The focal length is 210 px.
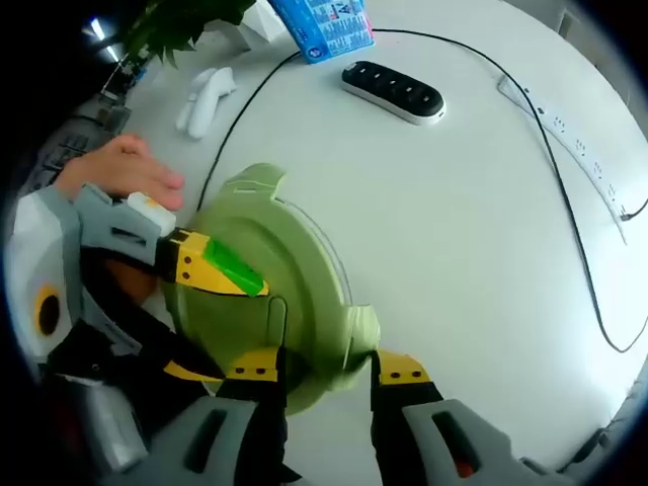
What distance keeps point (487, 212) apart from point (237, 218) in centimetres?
19.8

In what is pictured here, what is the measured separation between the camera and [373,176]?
0.599ft

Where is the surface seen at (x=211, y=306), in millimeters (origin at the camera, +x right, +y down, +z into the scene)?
(-93, 43, 139)

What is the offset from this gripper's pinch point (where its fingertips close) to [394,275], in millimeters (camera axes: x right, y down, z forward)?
(38, -33, 44)

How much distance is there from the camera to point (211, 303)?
5.45 inches

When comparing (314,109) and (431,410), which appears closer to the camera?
(431,410)

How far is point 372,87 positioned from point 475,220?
166 mm

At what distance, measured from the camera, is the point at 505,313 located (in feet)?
0.454

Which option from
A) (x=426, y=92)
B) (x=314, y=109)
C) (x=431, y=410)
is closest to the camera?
(x=431, y=410)

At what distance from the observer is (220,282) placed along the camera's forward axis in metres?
0.099

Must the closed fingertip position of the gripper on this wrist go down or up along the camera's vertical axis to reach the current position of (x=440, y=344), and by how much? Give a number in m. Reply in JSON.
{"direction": "down", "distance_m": 0.027}

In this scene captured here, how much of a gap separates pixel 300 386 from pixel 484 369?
16.4cm

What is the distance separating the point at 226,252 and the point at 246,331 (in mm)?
55

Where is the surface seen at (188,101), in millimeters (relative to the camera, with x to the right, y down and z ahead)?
(-261, -264, 247)

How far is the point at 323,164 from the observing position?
0.197 metres

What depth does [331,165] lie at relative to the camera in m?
0.195

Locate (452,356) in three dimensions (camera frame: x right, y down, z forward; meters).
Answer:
(0.103, 0.095, 0.150)

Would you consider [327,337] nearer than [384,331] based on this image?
Yes

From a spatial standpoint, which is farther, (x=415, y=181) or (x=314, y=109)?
(x=314, y=109)

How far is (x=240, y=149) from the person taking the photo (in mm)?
233

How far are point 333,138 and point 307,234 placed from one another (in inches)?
5.28

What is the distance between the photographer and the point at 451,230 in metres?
0.160

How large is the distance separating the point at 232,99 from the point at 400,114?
266 millimetres

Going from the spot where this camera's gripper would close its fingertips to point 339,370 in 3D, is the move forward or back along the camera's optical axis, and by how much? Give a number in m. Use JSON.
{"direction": "back", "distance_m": 0.023}

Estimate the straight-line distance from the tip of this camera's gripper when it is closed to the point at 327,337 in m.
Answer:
0.026

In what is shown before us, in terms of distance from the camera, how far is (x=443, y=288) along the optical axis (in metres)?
0.159

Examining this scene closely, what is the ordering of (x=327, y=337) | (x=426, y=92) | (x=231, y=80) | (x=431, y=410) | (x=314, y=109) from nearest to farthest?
(x=431, y=410) → (x=327, y=337) → (x=426, y=92) → (x=314, y=109) → (x=231, y=80)
